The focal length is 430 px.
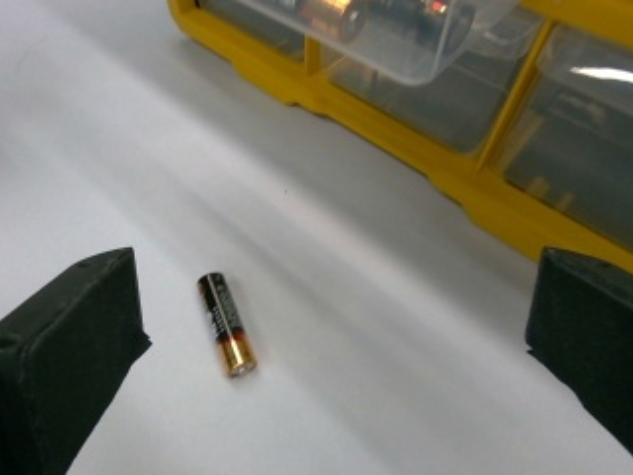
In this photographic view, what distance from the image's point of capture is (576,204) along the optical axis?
0.665ft

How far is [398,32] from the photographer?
0.117 meters

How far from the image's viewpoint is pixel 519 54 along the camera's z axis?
0.570 ft

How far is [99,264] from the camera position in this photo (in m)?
0.081

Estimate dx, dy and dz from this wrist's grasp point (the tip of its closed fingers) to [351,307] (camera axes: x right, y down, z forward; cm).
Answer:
(1.3, 2.5, 9.6)

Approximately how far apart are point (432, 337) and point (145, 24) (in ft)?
1.084

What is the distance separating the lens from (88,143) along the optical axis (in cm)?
27.1

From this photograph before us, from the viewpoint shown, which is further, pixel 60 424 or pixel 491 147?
pixel 491 147

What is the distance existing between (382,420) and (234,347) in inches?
2.76

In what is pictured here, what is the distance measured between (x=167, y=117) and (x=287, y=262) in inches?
5.57

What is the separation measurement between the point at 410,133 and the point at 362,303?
0.330 ft

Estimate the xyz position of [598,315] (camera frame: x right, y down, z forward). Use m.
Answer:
(0.051, 0.014, 0.079)

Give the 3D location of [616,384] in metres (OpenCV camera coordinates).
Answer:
(0.052, 0.026, 0.076)

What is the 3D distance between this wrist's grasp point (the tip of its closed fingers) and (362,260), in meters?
0.113

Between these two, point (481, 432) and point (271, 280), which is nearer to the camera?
point (481, 432)

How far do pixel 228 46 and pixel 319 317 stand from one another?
201 mm

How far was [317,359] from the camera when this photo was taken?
7.67 inches

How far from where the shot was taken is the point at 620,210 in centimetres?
19.0

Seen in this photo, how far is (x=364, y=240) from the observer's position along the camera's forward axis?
231 millimetres

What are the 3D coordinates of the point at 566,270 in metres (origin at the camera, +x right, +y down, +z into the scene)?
(0.049, 0.006, 0.086)

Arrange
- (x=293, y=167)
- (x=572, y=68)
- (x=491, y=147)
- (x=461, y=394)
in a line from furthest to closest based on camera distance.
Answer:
1. (x=293, y=167)
2. (x=491, y=147)
3. (x=461, y=394)
4. (x=572, y=68)

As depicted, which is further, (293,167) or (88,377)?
(293,167)

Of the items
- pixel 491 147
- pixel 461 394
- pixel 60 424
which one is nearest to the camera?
pixel 60 424

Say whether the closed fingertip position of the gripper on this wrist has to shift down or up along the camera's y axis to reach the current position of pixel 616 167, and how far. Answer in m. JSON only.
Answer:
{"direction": "up", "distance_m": 0.037}

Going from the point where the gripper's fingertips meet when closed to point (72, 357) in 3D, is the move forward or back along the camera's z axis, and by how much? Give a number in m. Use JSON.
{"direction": "back", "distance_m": 0.046}

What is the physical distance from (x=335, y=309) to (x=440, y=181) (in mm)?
91

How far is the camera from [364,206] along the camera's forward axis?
24.4cm
